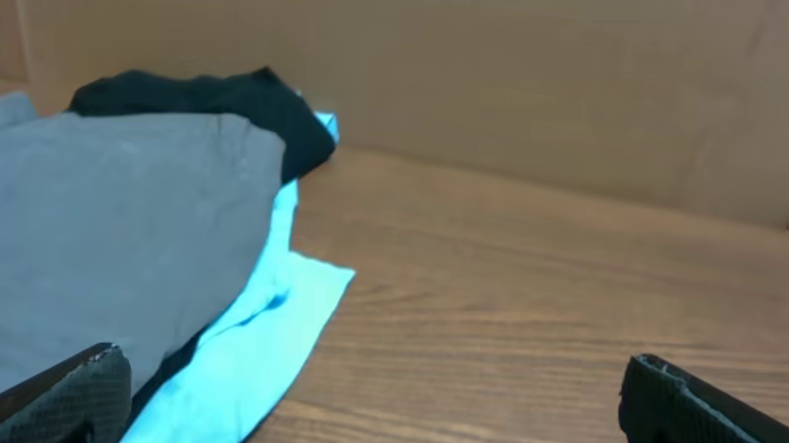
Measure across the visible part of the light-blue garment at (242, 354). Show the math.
Real size ≈ 5.9 cm
Opposite edges: (205, 331), (290, 385)
Size in the image = √((290 − 205)² + (385 − 331)²) = 101 px
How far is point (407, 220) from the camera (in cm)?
49.6
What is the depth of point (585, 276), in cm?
46.9
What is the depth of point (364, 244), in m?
0.449
